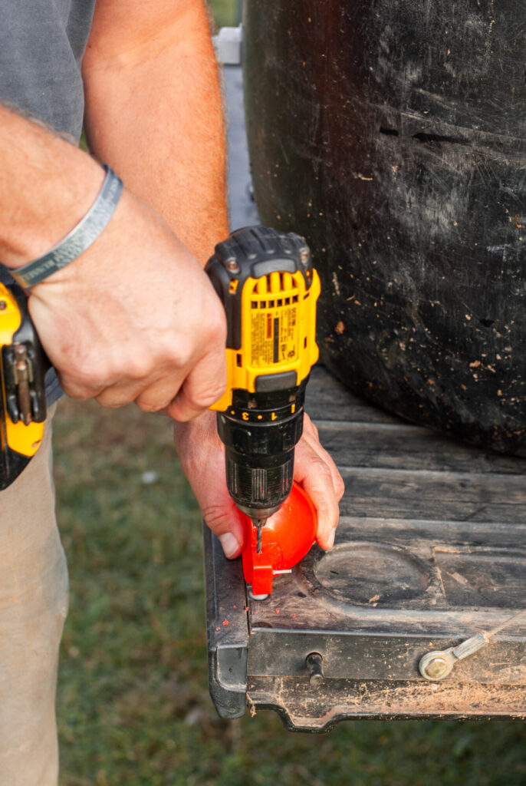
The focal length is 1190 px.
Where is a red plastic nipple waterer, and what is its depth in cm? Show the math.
Position in the image: (278, 541)
Edge pixels: (252, 594), (308, 497)
Apparent span = sqrt((308 - 252)^2 + (594 - 497)^2) = 112 px
True span ≈ 7.7 cm
Distance = focal length * true span / apparent span = 1190 * 7.7 / 112 = 81.8 cm
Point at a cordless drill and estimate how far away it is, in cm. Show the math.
Position in the image: (264, 361)
Edge pixels: (259, 552), (268, 229)
Apparent span = sqrt((268 - 259)^2 + (552 - 229)^2) = 323 px
True span ≈ 19.6 cm
Distance = focal length * true span / apparent span = 1190 * 19.6 / 323 = 72.2 cm
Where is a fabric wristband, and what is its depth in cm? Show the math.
Position in the image: (75, 236)
Edge pixels: (25, 288), (121, 181)
Apparent span = sqrt((121 - 25)^2 + (288 - 181)^2) = 144 px
True span ≈ 7.9 cm
Distance = focal length * true span / apparent span = 1190 * 7.9 / 144 = 65.3 cm
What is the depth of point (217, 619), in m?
0.78
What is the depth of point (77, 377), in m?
0.68
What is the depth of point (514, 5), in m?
0.77
